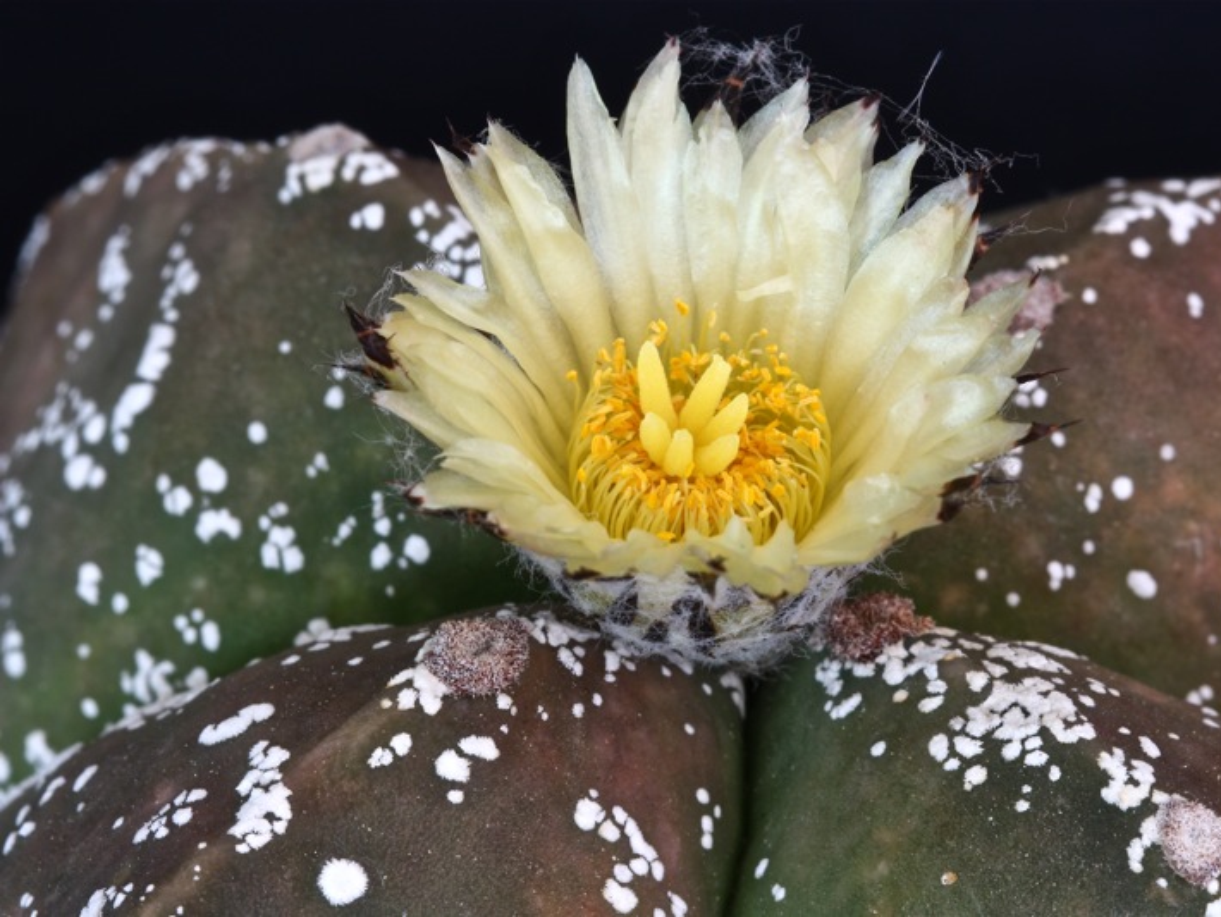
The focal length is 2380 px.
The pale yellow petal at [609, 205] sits 11.1cm from the camera.
